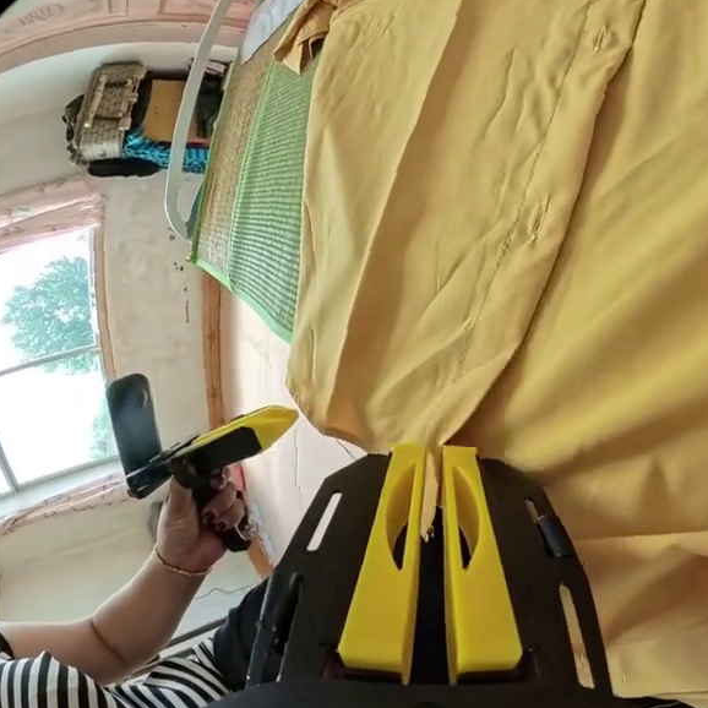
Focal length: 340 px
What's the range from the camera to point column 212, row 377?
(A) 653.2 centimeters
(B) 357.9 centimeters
(B) 357.9 centimeters
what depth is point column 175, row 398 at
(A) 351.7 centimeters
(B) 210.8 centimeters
(A) 351.7 centimeters
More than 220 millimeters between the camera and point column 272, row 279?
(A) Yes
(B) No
(A) Yes
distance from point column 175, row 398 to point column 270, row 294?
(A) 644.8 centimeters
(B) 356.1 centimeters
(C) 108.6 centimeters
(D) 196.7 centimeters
(B) 356.1 centimeters
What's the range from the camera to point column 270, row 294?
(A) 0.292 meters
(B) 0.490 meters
(B) 0.490 meters
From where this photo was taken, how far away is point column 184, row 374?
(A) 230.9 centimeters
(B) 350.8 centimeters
(B) 350.8 centimeters
